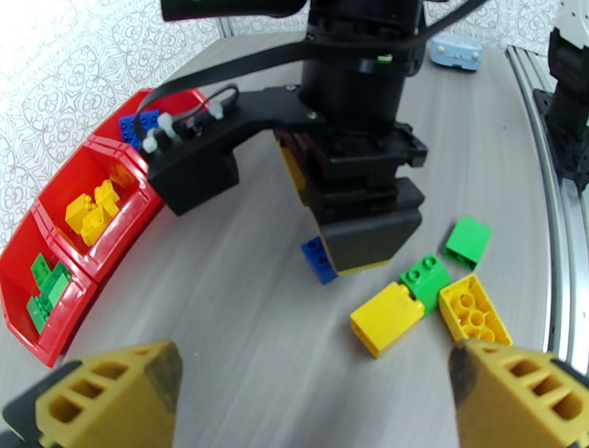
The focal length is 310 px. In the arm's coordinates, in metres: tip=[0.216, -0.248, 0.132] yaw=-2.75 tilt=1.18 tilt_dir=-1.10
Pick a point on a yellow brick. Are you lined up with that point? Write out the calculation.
Yellow brick: at (391, 312)
Spot straight below the gripper: (342, 399)
Offset right in the picture ≈ 0.037 m
Offset up in the picture ≈ 0.052 m
Picture right, in the arm's axes = (cos(yaw), sin(yaw)) = (cos(-2.75), sin(-2.75)) = (-0.924, -0.382)
Picture up, in the arm's axes = (-sin(yaw), cos(yaw)) = (0.382, -0.924)
Move = offset right × picture right + offset up × picture up = 0.037 × (-0.924, -0.382) + 0.052 × (0.382, -0.924) = (-0.014, -0.062) m
Target = tip + move = (0.216, -0.248) + (-0.014, -0.062) = (0.202, -0.310) m
Length of the move = √((-0.014)² + (-0.062)²) = 0.064 m
Lined up (within 0.02 m)? 0.064 ≥ 0.02, so no
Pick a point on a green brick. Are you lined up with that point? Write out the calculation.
Green brick: at (426, 277)
Spot straight below the gripper: (342, 399)
Offset right in the picture ≈ 0.065 m
Offset up in the picture ≈ 0.074 m
Picture right, in the arm's axes = (cos(yaw), sin(yaw)) = (cos(-2.75), sin(-2.75)) = (-0.924, -0.382)
Picture up, in the arm's axes = (-sin(yaw), cos(yaw)) = (0.382, -0.924)
Move = offset right × picture right + offset up × picture up = 0.065 × (-0.924, -0.382) + 0.074 × (0.382, -0.924) = (-0.032, -0.093) m
Target = tip + move = (0.216, -0.248) + (-0.032, -0.093) = (0.184, -0.341) m
Length of the move = √((-0.032)² + (-0.093)²) = 0.098 m
Lined up (within 0.02 m)? 0.098 ≥ 0.02, so no
